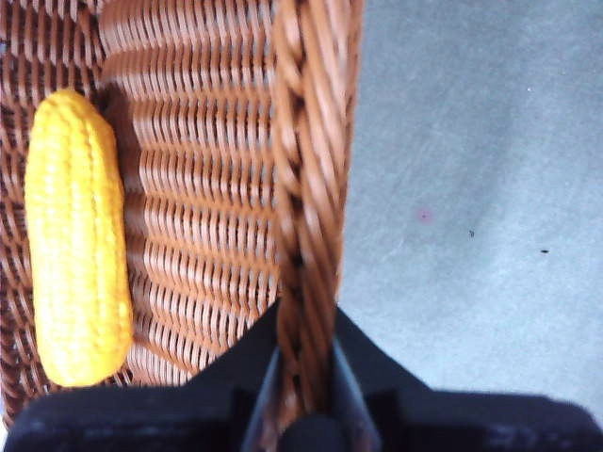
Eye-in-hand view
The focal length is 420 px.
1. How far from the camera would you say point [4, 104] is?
21.7 centimeters
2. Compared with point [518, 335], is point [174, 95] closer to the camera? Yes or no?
yes
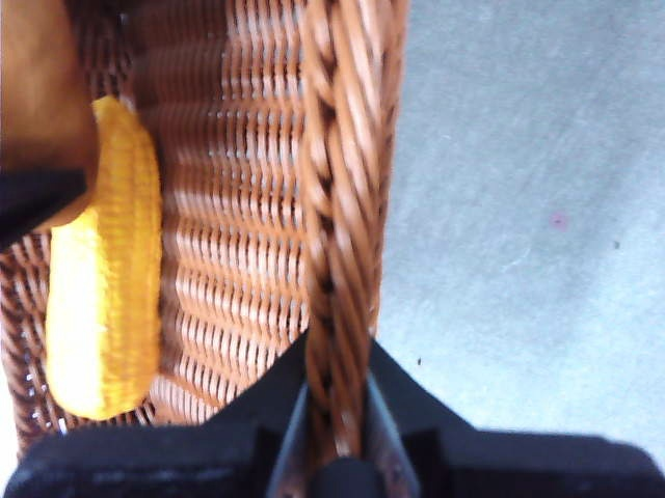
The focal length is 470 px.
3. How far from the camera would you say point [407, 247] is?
33.2 centimeters
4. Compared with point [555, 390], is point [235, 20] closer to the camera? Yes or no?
yes
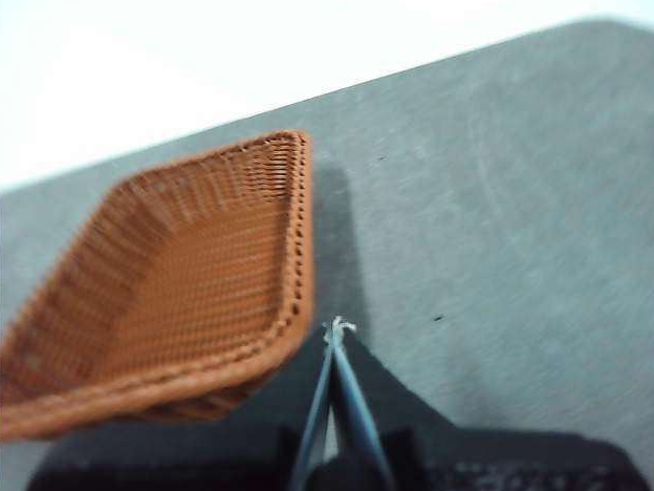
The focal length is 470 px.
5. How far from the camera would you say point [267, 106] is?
72.6 centimeters
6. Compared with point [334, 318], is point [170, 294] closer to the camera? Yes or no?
no
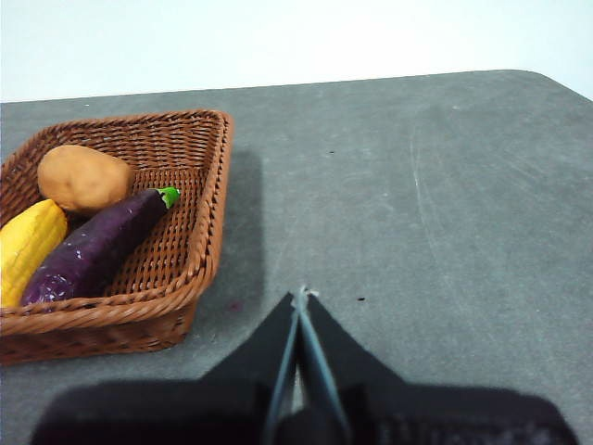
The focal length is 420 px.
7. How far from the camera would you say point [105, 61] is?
67.8 centimeters
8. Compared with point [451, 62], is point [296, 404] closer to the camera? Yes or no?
yes
